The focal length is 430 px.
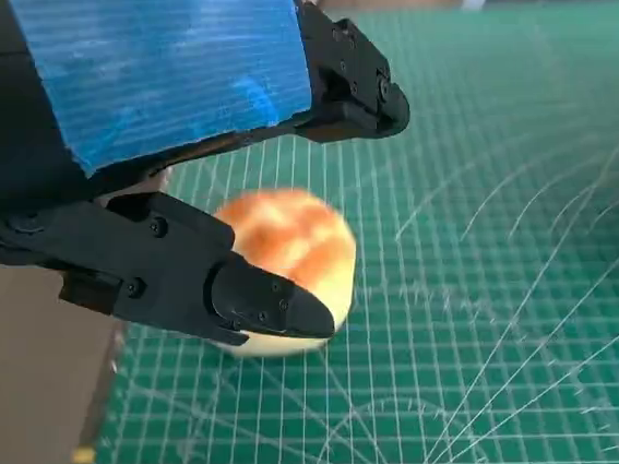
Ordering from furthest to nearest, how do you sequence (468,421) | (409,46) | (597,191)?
(409,46) → (597,191) → (468,421)

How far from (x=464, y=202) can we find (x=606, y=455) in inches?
5.25

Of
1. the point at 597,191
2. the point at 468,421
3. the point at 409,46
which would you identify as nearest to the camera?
the point at 468,421

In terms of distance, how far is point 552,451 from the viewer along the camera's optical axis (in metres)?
0.16

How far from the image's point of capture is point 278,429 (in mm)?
176

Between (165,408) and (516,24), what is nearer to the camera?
(165,408)

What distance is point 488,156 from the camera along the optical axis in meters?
0.26

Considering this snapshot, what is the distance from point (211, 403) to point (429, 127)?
209mm

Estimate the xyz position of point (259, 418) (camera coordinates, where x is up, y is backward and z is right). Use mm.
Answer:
(-79, -179, -21)

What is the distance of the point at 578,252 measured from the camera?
21.6cm

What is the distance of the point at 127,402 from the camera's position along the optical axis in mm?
187

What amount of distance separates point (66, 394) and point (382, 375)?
140 millimetres

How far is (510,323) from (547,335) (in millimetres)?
17

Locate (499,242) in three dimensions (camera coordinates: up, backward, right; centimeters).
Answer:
(-0.6, -22.3, 10.0)

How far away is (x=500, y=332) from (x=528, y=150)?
4.99 inches

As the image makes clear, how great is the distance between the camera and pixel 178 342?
20.1cm

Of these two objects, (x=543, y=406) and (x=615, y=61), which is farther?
(x=615, y=61)

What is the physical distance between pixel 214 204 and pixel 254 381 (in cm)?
10.7

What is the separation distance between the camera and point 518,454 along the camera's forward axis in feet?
0.54

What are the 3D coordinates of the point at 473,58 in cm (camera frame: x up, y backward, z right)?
(13.1, -31.9, 12.4)

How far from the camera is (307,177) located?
0.846 feet

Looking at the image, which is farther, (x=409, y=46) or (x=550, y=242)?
(x=409, y=46)

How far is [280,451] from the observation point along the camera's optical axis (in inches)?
6.74
